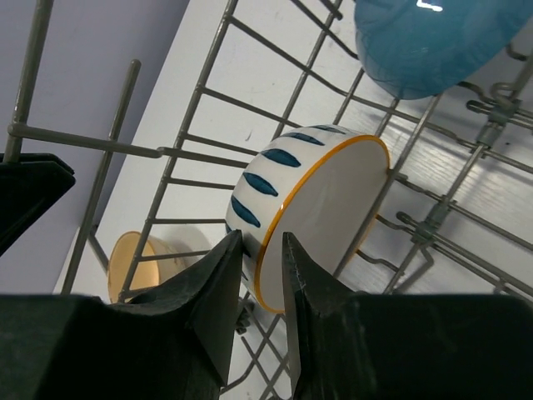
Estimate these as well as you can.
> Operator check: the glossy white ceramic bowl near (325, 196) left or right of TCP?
Right
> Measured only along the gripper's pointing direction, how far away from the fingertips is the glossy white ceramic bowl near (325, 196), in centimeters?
~2.3cm
